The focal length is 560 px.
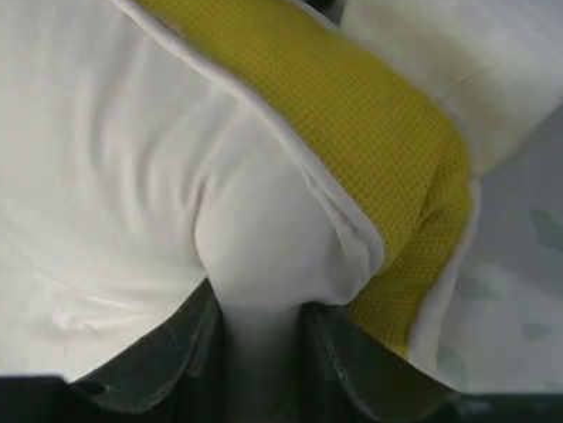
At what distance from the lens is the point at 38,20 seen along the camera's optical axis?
0.12 metres

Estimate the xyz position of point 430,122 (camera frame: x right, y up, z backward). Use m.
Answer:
(0.030, 0.018, -0.115)

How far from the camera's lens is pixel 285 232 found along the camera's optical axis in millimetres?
110

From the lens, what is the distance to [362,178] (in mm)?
109

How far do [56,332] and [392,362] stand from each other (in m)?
0.12

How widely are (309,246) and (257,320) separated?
19mm

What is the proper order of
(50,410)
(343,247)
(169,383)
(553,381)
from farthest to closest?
1. (553,381)
2. (343,247)
3. (169,383)
4. (50,410)

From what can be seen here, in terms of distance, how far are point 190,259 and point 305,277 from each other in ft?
0.09

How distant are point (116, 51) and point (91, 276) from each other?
2.43 inches

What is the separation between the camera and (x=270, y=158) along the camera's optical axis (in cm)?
11.0

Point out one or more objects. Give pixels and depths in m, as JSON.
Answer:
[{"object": "white sewn-in label", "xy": [484, 40], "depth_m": 0.112}, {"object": "pillow", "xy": [85, 125], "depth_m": 0.122}]

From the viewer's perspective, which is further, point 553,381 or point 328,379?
point 553,381

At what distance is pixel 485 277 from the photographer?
155mm

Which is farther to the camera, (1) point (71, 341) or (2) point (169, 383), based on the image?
(1) point (71, 341)

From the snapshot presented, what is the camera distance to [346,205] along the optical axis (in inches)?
4.26

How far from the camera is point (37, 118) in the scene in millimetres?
128

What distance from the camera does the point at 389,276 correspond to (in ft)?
0.41

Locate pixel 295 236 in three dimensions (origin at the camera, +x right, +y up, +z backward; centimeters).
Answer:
(0.3, -0.5, -11.0)
